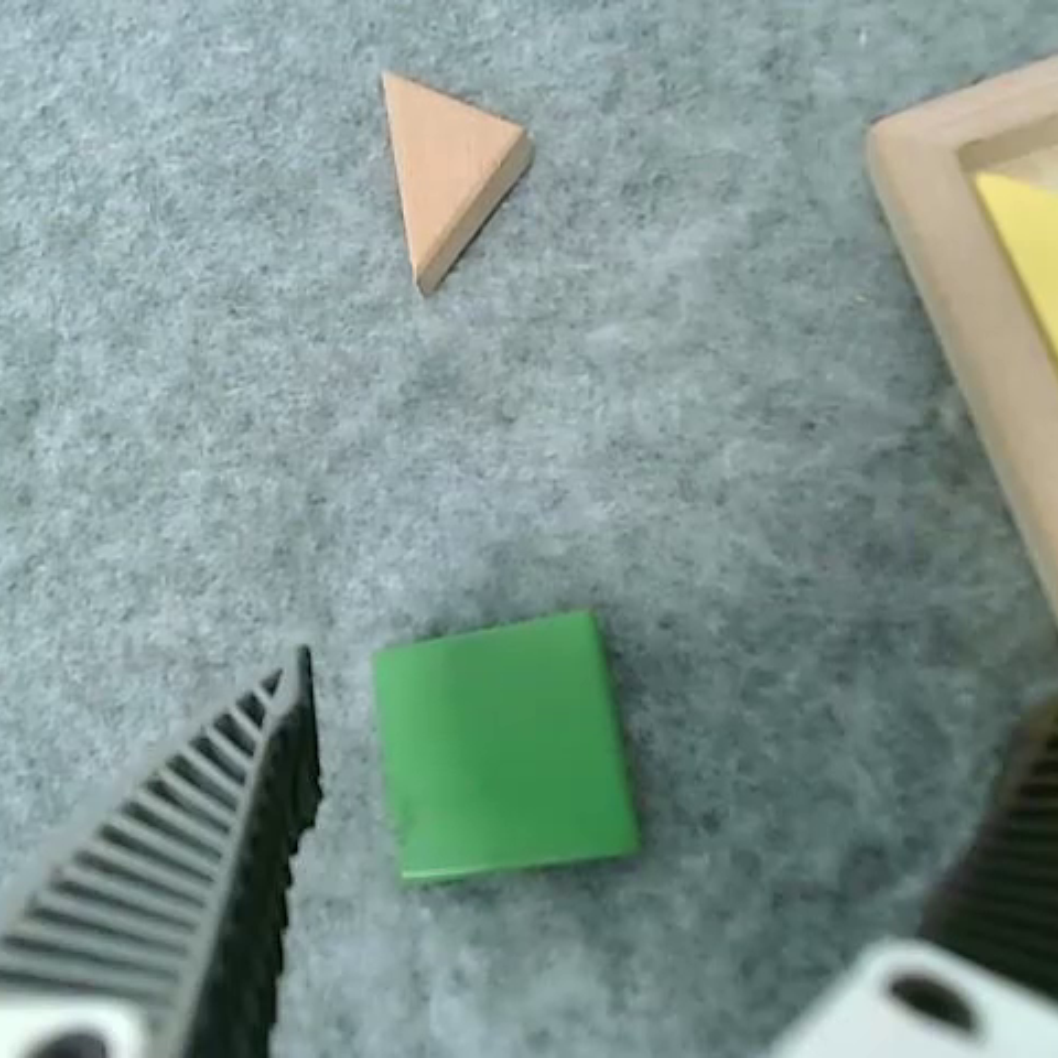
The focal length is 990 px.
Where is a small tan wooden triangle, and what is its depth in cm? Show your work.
Position in the image: (450, 166)
Edge pixels: (396, 184), (527, 164)
Size in the image = √((527 − 396)² + (184 − 164)²) = 133 px
True size ≈ 2.4 cm
Distance = focal length × true size ÷ size in the image = 990 × 2.4 ÷ 133 = 17.9 cm
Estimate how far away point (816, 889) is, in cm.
13.7
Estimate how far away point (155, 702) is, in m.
0.17
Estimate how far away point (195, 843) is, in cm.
9.0
